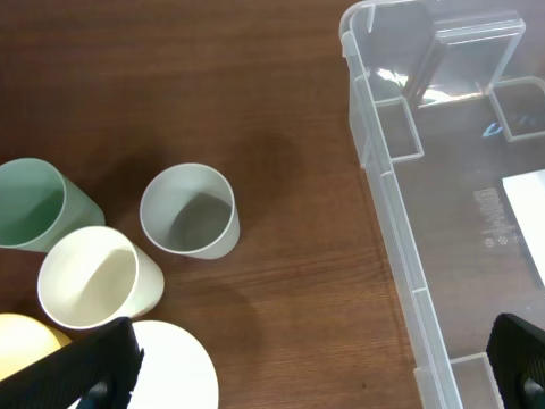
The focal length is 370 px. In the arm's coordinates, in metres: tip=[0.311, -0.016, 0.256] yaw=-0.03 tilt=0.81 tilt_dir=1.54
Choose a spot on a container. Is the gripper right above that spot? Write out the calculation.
Container: at (514, 92)
Where the gripper would land: (314, 339)
Gap right in the picture ≈ 0.234 m
Gap up in the picture ≈ 0.277 m
Picture right, in the arm's axes = (cos(yaw), sin(yaw)) = (cos(-0.03), sin(-0.03)) = (1.000, -0.030)
Picture up, in the arm's axes = (-sin(yaw), cos(yaw)) = (0.030, 1.000)
Move = gap right × picture right + gap up × picture up = 0.234 × (1.000, -0.030) + 0.277 × (0.030, 1.000) = (0.242, 0.270) m
Goal = tip + move = (0.311, -0.016) + (0.242, 0.270) = (0.553, 0.254) m
Distance to move = √(0.242² + 0.270²) = 0.363 m
Lined up (within 0.02 m)? 0.363 ≥ 0.02, so no
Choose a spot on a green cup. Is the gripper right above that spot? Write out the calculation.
Green cup: at (30, 206)
Where the gripper would land: (314, 339)
Gap right in the picture ≈ -0.274 m
Gap up in the picture ≈ 0.115 m
Picture right, in the arm's axes = (cos(yaw), sin(yaw)) = (cos(-0.03), sin(-0.03)) = (1.000, -0.030)
Picture up, in the arm's axes = (-sin(yaw), cos(yaw)) = (0.030, 1.000)
Move = gap right × picture right + gap up × picture up = -0.274 × (1.000, -0.030) + 0.115 × (0.030, 1.000) = (-0.271, 0.123) m
Goal = tip + move = (0.311, -0.016) + (-0.271, 0.123) = (0.040, 0.107) m
Distance to move = √((-0.271)² + 0.123²) = 0.298 m
Lined up (within 0.02 m)? 0.298 ≥ 0.02, so no
